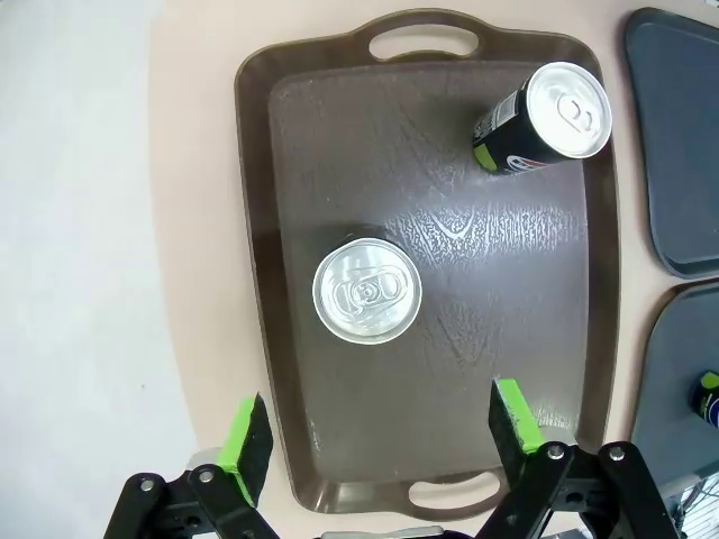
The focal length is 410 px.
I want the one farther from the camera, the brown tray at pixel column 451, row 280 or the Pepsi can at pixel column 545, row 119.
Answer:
the brown tray
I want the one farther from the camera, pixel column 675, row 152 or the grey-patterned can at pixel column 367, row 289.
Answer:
pixel column 675, row 152
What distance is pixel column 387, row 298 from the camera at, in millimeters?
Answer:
roughly 195 millimeters
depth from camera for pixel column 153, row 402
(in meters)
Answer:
roughly 0.342 meters
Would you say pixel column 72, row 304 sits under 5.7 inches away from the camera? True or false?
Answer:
false
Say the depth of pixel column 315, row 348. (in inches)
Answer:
roughly 12.7 inches
